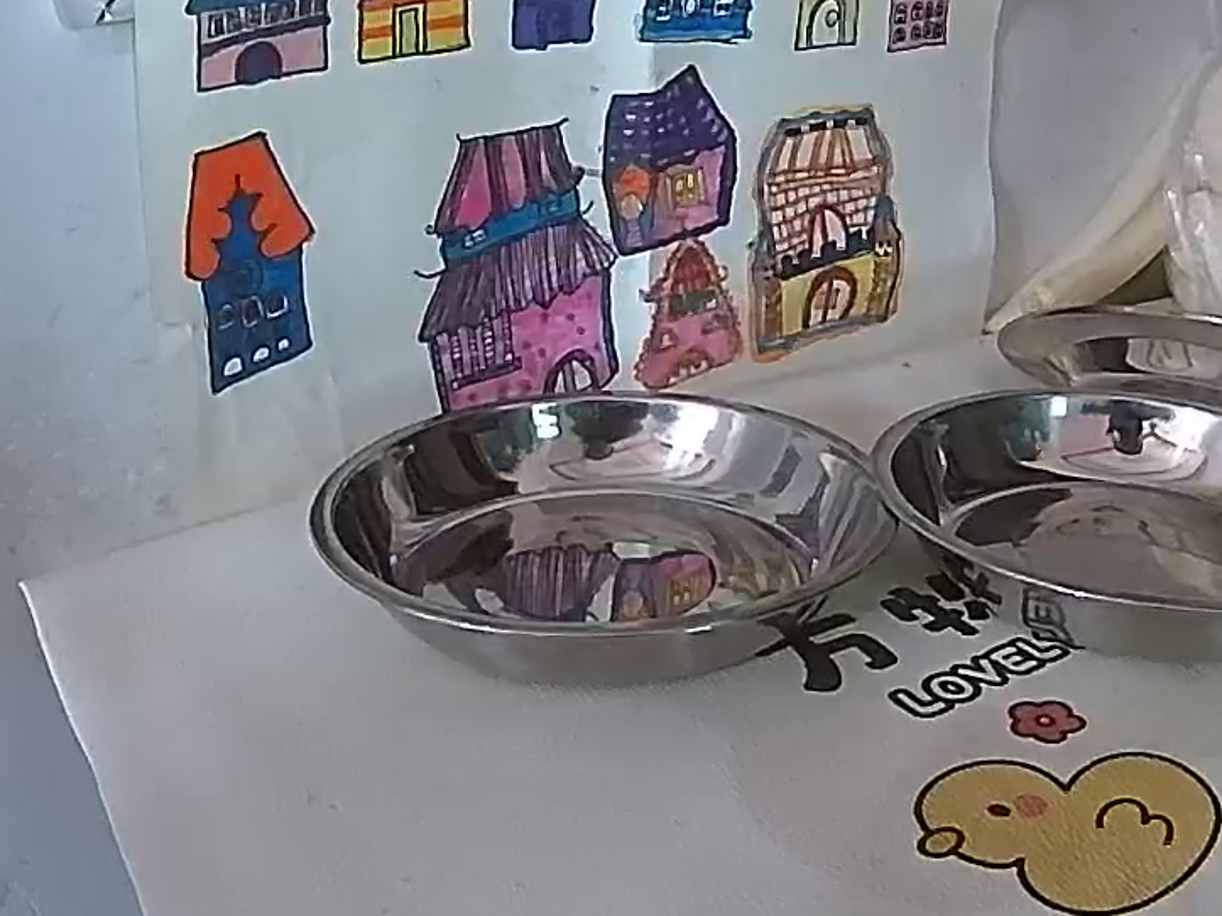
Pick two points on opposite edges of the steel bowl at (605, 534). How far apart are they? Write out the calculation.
Actual span ≈ 15.4 cm
Edge pixels: (313, 540), (891, 540)
Span in pixels = 891 − 313 = 578 px
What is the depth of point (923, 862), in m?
0.263
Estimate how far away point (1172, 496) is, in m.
0.421
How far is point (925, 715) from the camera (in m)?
0.313
